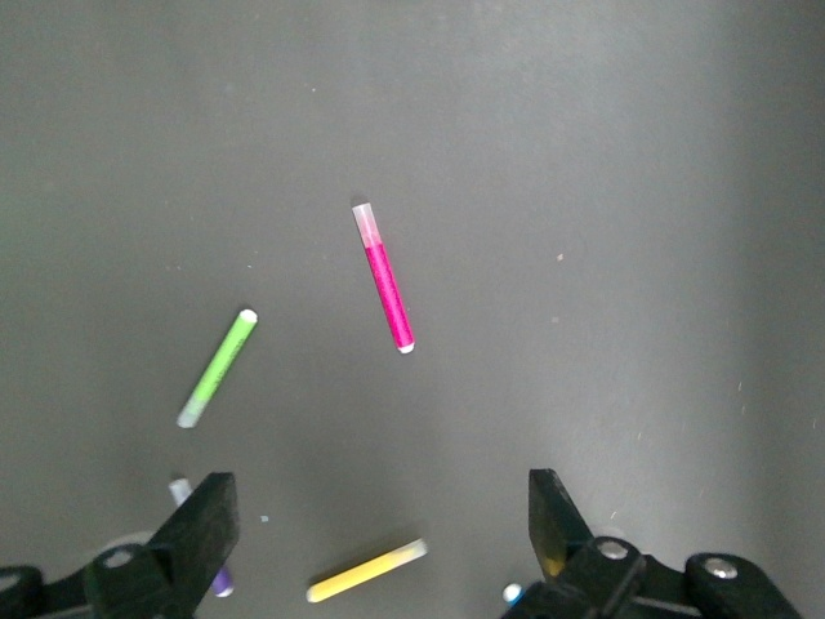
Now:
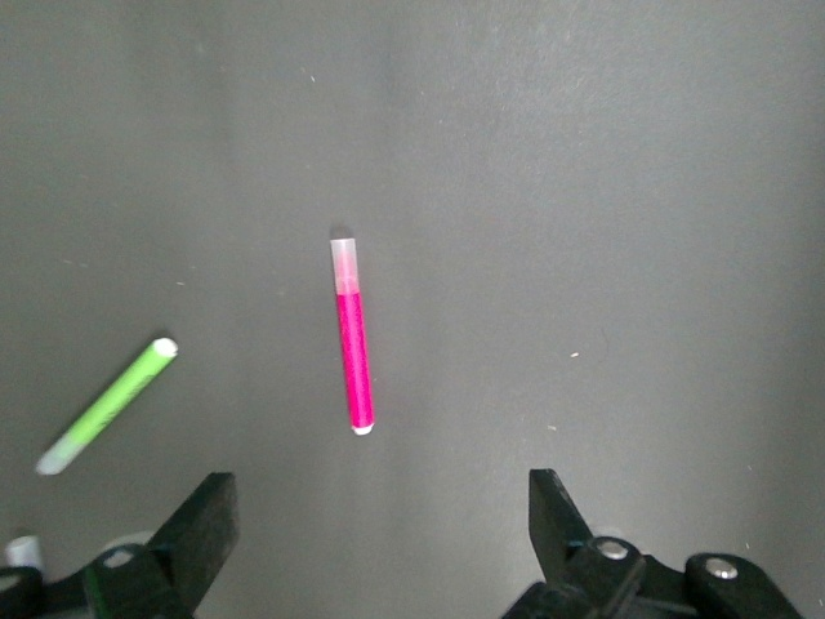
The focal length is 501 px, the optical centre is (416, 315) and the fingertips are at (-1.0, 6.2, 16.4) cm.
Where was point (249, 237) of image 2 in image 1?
[292, 220]
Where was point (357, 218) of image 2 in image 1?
[369, 187]
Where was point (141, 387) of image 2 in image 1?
[237, 349]
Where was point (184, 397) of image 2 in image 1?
[270, 353]
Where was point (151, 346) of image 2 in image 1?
[238, 317]
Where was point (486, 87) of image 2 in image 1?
[444, 62]
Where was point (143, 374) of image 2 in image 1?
[237, 339]
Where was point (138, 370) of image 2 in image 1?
[233, 337]
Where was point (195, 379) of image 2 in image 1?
[274, 337]
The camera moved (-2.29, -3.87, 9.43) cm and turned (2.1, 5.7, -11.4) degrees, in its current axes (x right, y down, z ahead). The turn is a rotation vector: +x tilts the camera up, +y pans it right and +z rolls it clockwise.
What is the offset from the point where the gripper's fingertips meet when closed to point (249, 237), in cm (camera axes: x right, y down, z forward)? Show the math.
In image 1: (292, 220)
Lens distortion: small
Corrected for the turn = (292, 220) rotated by (-2.1, -5.7, 11.4) degrees = (259, 208)
Disparity in y = 208 - 237 = -29 px
Pixels from centre = 208 - 315 = -107 px
Depth = (focal length * move down - pixels from centre * move ahead) / disparity = (501 * (-3.87) - (-107) * 9.43) / (-29) = (-1938.87 - (-1009.01)) / (-29) = -929.86 / (-29) = 32.1 cm
Right of the camera = (x - centre x) * depth / focal length = (249 - 416) * 32.1 / 501 = -10.7 cm
Down from the camera = (y - centre y) * depth / focal length = (237 - 315) * 32.1 / 501 = -5.0 cm
From the fingertips = (right, down, depth) - fingertips = (-10.7, -5.0, 32.1) - (-1.0, 6.2, 16.4) = (-9.7, -11.2, 15.7) cm
Between the fingers? no
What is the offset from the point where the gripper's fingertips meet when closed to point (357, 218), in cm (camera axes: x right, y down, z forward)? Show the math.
In image 1: (369, 187)
Lens distortion: small
Corrected for the turn = (369, 187) rotated by (-2.1, -5.7, 11.4) degrees = (344, 193)
Disparity in y = 193 - 218 = -25 px
Pixels from centre = 193 - 315 = -122 px
Depth = (focal length * move down - pixels from centre * move ahead) / disparity = (501 * (-3.87) - (-122) * 9.43) / (-25) = (-1938.87 - (-1150.46)) / (-25) = -788.41 / (-25) = 31.5 cm
Right of the camera = (x - centre x) * depth / focal length = (357 - 416) * 31.5 / 501 = -3.7 cm
Down from the camera = (y - centre y) * depth / focal length = (218 - 315) * 31.5 / 501 = -6.1 cm
From the fingertips = (right, down, depth) - fingertips = (-3.7, -6.1, 31.5) - (-1.0, 6.2, 16.4) = (-2.7, -12.3, 15.1) cm
Between the fingers? no
